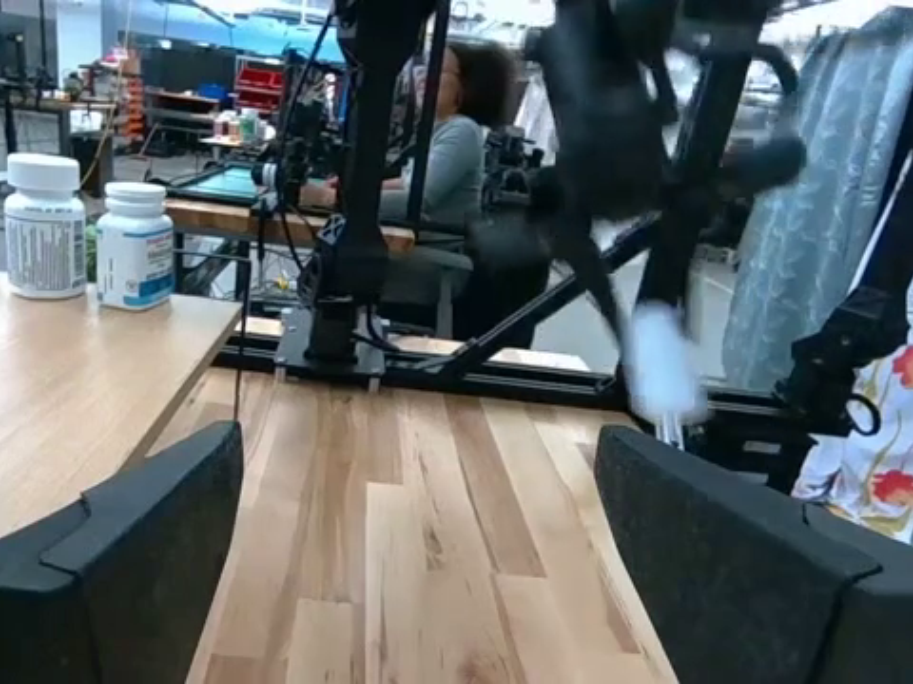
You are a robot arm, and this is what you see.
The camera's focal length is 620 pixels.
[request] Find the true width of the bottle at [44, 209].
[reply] Approximately 4.8 centimeters.
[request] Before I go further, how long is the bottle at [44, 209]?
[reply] Probably 9.4 centimeters.
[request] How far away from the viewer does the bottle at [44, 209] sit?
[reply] Somewhere near 39.2 centimeters.
